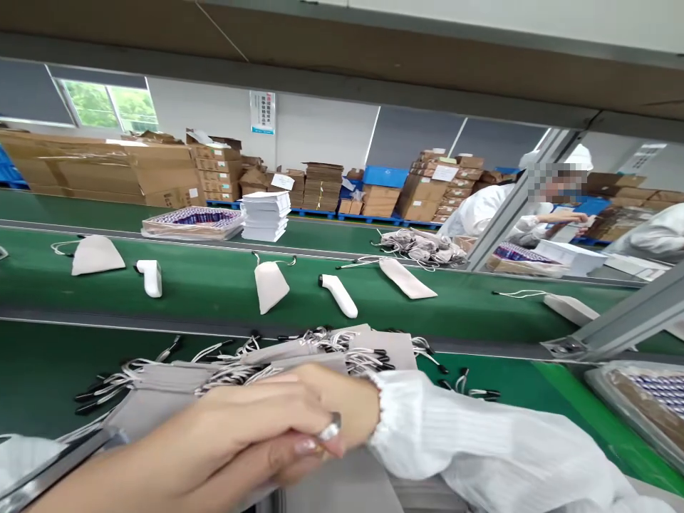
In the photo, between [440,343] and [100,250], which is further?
[100,250]

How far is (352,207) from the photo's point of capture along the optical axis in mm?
3389

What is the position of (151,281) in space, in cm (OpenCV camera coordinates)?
(-36.7, 6.4, 40.0)

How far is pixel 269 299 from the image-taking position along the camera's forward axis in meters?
0.40

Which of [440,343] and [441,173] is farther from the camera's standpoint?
[441,173]

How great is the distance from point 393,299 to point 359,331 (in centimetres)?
18.4

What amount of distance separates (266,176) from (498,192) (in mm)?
2914

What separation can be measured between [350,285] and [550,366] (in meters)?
0.38

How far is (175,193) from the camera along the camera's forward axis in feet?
3.52

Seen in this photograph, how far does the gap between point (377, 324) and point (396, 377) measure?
227mm

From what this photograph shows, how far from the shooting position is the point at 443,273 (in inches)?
27.19

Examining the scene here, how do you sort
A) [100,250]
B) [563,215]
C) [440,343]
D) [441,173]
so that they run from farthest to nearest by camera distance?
[441,173] > [563,215] > [100,250] > [440,343]

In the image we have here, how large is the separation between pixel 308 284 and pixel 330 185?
2.84 metres

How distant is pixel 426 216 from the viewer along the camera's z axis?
132.44 inches

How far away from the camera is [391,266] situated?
59.6cm

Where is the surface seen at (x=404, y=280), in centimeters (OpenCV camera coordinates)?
(14.9, 7.9, 55.0)

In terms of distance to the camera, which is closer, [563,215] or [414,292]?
[414,292]

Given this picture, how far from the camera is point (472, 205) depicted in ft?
3.46

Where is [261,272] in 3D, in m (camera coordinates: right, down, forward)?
(-0.174, 0.045, 0.467)

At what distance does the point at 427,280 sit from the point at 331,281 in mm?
300

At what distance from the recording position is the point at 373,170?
9.457ft

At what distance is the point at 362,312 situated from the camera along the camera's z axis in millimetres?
447

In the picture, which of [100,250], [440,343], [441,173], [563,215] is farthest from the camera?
[441,173]
